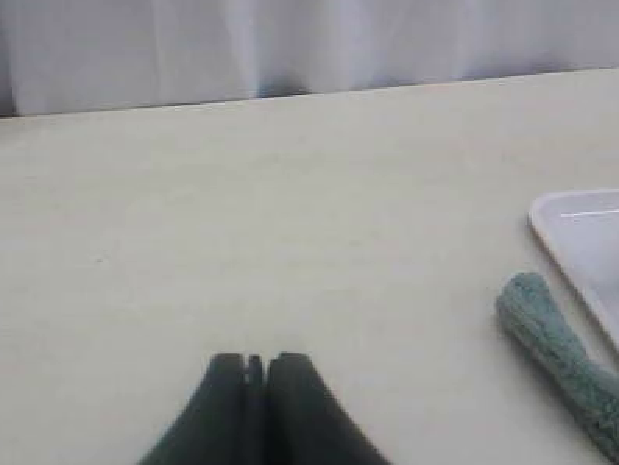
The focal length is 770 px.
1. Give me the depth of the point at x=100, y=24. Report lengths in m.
0.649 meters
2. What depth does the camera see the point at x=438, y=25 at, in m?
0.686 meters
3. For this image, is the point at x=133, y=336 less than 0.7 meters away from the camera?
yep
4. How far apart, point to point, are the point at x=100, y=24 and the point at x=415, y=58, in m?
0.278 meters
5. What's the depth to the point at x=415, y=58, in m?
0.700 meters
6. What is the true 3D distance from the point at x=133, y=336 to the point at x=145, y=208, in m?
0.140 meters
